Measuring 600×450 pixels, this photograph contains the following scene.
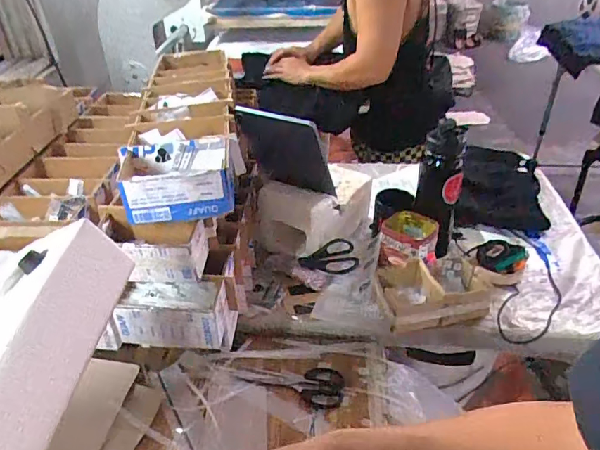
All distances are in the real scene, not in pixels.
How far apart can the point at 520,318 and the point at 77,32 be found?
136.6cm

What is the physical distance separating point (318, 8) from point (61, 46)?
2.998 feet

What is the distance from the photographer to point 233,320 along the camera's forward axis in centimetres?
76.9

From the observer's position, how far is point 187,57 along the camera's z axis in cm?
118.0

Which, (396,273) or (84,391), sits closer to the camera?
(84,391)

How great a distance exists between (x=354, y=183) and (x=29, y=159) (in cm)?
64.4

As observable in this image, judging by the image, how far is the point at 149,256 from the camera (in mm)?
663

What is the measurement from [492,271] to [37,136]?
34.70 inches

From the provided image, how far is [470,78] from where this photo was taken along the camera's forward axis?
8.693 feet

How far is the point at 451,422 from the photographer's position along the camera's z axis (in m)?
0.45

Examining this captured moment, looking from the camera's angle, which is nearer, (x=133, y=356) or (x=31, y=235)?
(x=31, y=235)

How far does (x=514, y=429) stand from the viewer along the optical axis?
1.366ft

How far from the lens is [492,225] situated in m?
1.07

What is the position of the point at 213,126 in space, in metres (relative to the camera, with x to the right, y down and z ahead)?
(-0.143, -0.163, 0.790)

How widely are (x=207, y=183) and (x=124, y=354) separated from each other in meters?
0.37

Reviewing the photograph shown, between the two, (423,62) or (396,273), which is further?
(423,62)

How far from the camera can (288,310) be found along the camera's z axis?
34.30 inches

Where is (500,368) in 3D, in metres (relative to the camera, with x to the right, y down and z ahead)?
(0.513, 0.369, 1.278)

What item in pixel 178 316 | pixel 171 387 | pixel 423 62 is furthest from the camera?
pixel 423 62

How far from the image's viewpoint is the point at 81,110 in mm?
1094

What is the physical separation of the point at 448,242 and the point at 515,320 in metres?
0.24

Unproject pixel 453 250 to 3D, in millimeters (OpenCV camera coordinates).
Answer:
(315, 53, 1021)

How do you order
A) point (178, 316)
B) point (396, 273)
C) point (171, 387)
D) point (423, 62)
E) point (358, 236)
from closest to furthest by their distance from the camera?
point (178, 316), point (171, 387), point (396, 273), point (358, 236), point (423, 62)
